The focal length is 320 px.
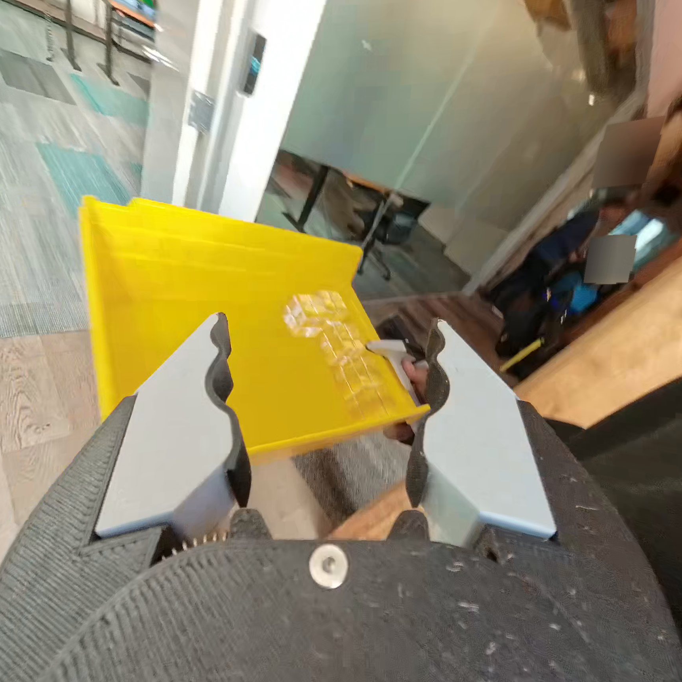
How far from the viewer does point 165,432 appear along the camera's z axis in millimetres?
76

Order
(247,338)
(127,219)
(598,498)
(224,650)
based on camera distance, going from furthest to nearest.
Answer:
(247,338) → (127,219) → (598,498) → (224,650)

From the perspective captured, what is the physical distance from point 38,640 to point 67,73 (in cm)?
497.7

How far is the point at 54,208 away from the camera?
1.787 m

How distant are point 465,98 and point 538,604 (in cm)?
225.2

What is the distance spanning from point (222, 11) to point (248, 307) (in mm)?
1155

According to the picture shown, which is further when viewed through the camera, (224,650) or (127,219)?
(127,219)

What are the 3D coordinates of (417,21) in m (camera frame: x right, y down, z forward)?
(0.292, -1.236, 1.274)

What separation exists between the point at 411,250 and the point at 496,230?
105.5 cm

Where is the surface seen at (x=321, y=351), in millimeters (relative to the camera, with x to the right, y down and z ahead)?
(-25, 14, 396)

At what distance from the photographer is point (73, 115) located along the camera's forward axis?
8.716 ft

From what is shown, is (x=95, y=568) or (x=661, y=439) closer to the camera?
(x=95, y=568)

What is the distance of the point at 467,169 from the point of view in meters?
2.293

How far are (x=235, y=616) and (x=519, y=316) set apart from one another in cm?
294.4

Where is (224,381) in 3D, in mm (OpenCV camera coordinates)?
(-37, 13, 100)

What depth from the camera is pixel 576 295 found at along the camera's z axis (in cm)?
316.6

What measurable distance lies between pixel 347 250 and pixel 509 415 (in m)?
0.351

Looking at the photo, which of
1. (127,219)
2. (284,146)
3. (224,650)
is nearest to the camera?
(224,650)

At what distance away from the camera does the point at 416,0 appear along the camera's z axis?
1215 millimetres

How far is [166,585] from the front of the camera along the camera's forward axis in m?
0.046

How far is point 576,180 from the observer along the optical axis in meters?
3.678

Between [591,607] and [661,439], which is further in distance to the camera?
[661,439]

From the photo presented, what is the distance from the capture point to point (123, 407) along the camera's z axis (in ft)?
0.272
